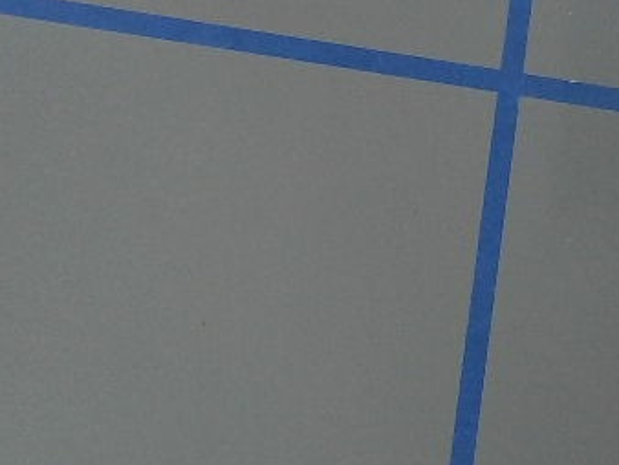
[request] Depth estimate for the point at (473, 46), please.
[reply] Close to 0.356 meters.
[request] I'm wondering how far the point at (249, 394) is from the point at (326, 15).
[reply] Straight line: 0.160 meters.
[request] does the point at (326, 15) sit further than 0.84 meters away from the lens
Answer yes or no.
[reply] no
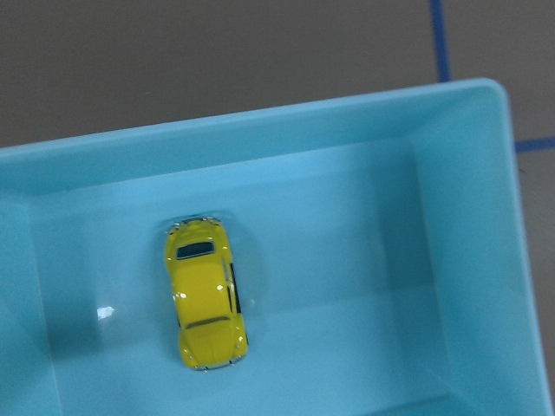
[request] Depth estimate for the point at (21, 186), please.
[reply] Close to 0.265 meters.
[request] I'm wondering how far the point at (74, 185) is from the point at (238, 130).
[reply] Straight line: 0.142 meters.
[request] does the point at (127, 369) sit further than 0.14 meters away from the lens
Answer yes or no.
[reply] yes
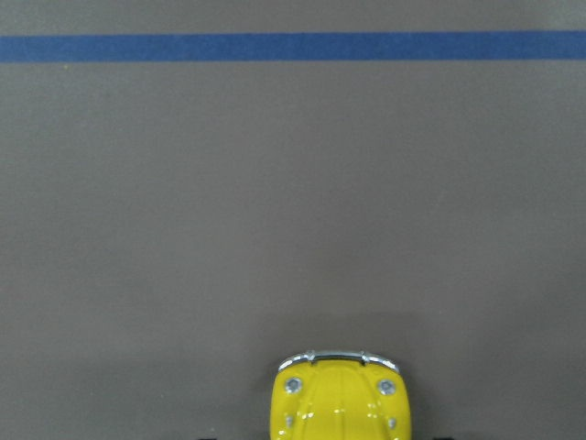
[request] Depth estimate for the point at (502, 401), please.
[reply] Close to 0.164 meters.
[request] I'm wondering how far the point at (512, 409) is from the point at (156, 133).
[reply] Straight line: 0.174 meters.
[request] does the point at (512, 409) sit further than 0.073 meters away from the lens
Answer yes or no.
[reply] yes
